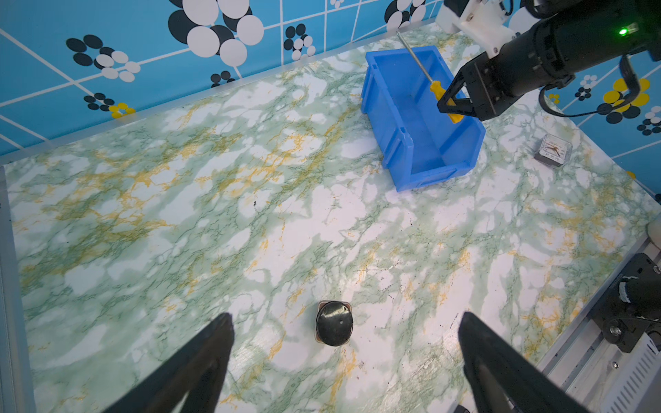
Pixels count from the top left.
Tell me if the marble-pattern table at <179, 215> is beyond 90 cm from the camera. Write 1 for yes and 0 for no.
0
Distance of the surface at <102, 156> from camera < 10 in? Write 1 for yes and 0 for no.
0
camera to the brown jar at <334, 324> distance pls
26.4 cm
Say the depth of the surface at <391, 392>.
33.8 cm
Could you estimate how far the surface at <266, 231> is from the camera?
40.1 cm
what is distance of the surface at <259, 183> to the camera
43.1 cm
